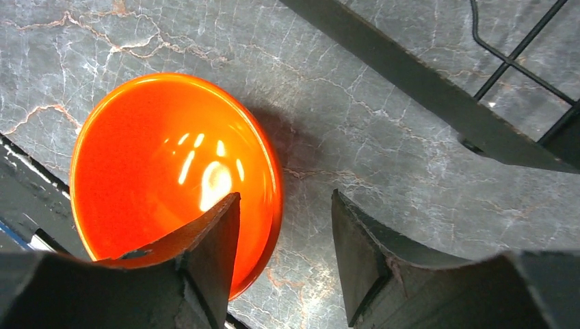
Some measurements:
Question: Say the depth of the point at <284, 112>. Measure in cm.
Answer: 17.8

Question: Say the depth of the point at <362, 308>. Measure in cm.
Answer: 8.4

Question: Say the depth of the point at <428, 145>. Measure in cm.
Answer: 16.0

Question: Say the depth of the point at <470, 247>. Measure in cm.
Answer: 15.8

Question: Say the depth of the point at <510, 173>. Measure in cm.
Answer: 15.1

